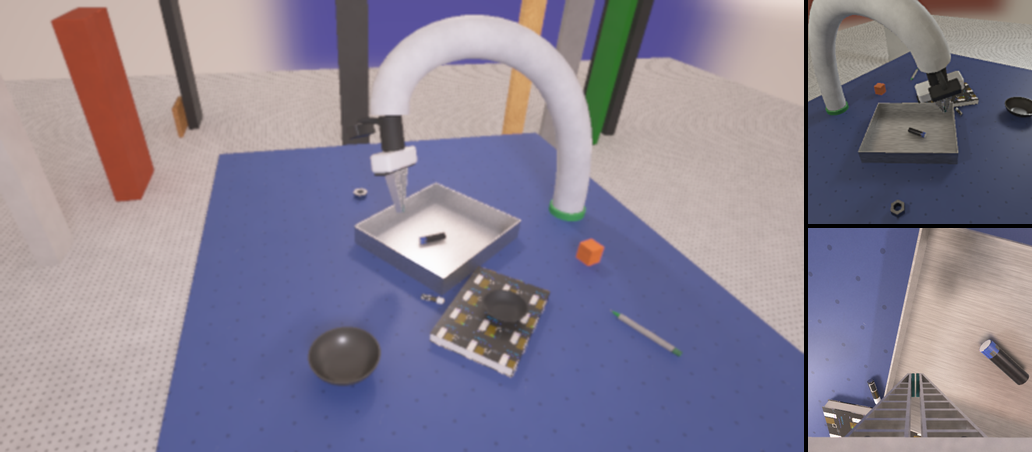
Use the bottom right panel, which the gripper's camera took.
How far into the scene is the battery seen at <874, 391>, counting from the camera in cm? Number only.
33.2

What is the depth value of the spot at pixel <853, 352> in cm? Number only.
31.6

How far into the scene is the tray seen at <1000, 309>, counting from the camera in cm? Number only.
24.2

Give me the direct distance from the tray seen at <1000, 309> to the battery seen at <874, 391>. Measure in cm. Number only.
21.7

What depth would a depth sensor at the camera report for the spot at pixel <851, 284> in cm? Number only.
26.6

please estimate depth for the spot at pixel <1025, 264>
Measure in cm. Number only.
21.7

Compute the depth difference, the spot at pixel <825, 401> minus the spot at pixel <825, 233>. Measure in cm. Number only.
13.9

Taking depth into account, what's the distance between the spot at pixel <851, 284> and the spot at pixel <834, 250> in cm? Number only.
4.2

